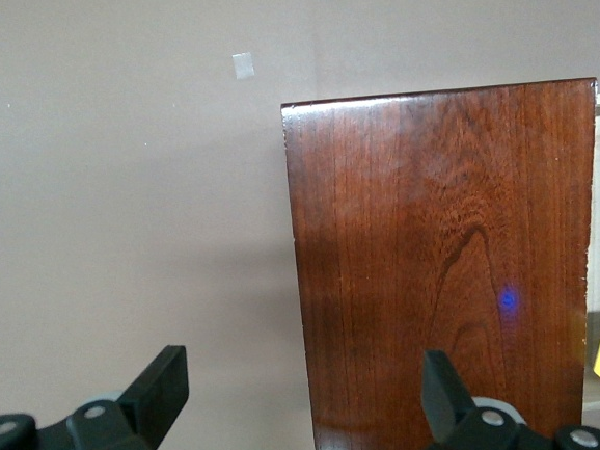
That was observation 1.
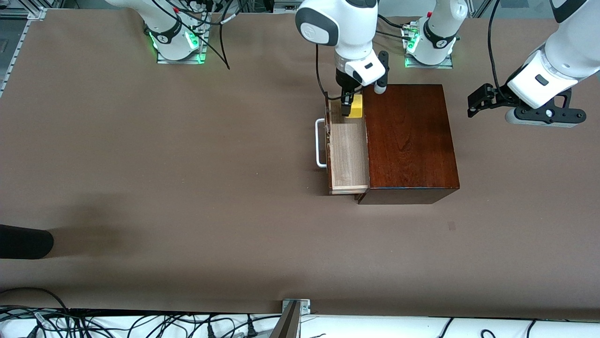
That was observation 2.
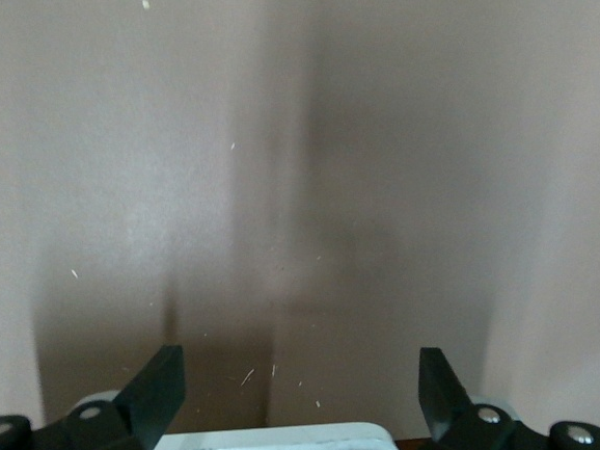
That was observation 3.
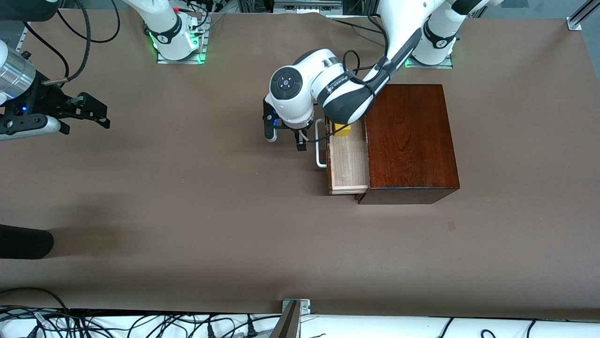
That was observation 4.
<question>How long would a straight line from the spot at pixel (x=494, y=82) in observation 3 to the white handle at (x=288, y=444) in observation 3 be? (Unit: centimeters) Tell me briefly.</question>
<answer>They're about 28.8 cm apart.</answer>
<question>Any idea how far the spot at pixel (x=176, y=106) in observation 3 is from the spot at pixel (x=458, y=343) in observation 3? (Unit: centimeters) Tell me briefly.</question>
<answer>Estimated: 29.8 cm.</answer>
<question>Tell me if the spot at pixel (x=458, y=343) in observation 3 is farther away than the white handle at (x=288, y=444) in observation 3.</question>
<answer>Yep</answer>
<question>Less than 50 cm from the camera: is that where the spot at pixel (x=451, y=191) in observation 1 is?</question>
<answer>Yep</answer>
